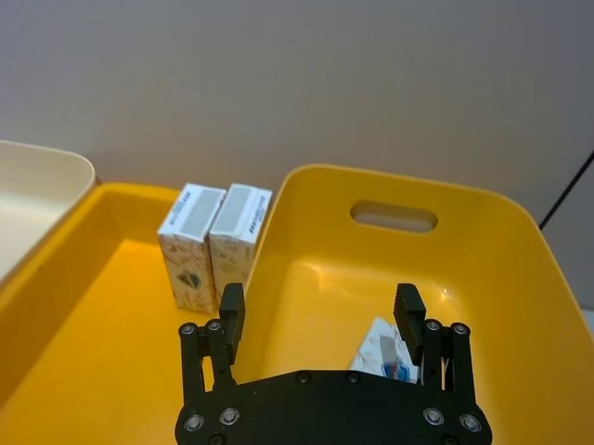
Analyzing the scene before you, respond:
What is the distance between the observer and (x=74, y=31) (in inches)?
10.96

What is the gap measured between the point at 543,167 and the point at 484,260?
0.09m

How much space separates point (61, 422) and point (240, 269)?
0.17 m

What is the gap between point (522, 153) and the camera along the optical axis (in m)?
0.28

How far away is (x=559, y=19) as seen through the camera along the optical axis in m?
0.22

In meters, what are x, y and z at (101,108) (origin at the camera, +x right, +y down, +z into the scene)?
(-0.175, -0.102, 0.322)

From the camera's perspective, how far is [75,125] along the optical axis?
341 millimetres

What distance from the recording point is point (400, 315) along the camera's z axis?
159mm

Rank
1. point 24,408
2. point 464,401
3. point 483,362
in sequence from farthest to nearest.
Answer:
point 483,362 → point 24,408 → point 464,401

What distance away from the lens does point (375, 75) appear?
10.30 inches

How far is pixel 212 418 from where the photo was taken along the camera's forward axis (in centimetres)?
11.0

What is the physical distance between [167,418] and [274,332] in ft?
0.34

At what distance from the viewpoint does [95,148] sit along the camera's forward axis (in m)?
0.35

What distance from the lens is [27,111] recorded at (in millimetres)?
340

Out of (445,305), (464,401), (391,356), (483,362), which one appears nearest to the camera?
(464,401)

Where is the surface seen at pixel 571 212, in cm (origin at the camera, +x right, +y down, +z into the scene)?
(23.1, -0.8, 30.6)

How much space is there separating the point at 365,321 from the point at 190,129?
0.776 feet

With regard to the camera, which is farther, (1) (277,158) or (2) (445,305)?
(2) (445,305)

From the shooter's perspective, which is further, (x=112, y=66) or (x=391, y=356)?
(x=112, y=66)

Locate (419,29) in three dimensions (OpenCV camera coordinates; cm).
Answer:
(7.9, -12.6, 23.6)

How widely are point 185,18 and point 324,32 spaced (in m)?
0.10

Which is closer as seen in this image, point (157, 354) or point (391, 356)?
point (391, 356)

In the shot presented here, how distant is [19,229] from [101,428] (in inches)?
9.72
